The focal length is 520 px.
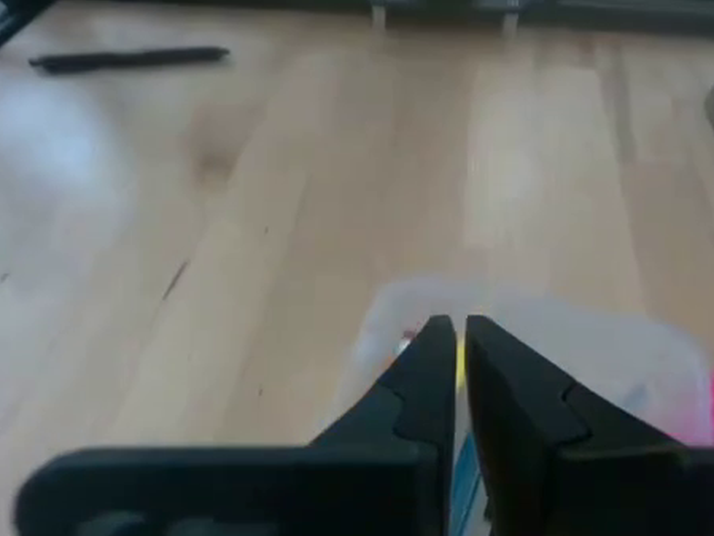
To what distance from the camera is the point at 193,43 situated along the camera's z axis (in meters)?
0.425

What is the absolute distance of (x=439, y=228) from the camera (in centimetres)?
28.5

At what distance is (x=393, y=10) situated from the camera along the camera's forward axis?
16.33 inches

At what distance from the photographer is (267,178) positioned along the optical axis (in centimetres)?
32.1

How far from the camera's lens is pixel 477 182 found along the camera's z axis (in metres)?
0.305

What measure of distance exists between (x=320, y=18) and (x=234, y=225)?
238 mm

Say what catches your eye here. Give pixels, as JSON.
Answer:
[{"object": "thin slit", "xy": [458, 365]}]

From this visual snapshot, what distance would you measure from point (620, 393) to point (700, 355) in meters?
0.047

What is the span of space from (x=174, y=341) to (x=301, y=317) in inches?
2.37

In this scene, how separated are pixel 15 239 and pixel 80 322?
3.08 inches

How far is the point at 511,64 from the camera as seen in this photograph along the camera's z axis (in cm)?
37.9

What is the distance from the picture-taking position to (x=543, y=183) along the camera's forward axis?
300 millimetres

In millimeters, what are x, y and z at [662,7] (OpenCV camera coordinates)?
(250, -214, 390)

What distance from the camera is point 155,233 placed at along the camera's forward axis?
0.301m

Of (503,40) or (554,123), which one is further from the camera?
(503,40)

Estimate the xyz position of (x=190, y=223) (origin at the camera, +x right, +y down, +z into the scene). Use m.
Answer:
(-0.093, -0.025, 0.303)

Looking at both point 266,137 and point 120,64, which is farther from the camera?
point 120,64

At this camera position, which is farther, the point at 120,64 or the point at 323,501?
the point at 120,64
